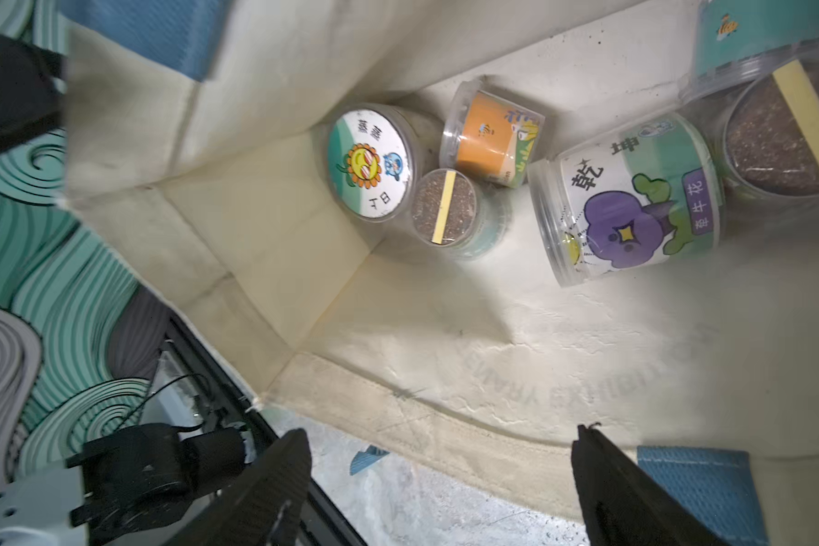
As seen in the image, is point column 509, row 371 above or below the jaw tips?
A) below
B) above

B

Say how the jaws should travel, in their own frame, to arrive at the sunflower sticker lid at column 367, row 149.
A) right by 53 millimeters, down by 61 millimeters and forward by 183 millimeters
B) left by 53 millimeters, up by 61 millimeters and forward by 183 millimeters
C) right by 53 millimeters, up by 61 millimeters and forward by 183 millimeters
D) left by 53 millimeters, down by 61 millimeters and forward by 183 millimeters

B

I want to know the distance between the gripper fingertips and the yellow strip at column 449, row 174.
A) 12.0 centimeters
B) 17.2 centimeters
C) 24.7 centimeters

B

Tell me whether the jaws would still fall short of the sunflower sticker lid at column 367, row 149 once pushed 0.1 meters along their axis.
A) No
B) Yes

B

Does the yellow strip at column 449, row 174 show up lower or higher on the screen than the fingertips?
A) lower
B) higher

B

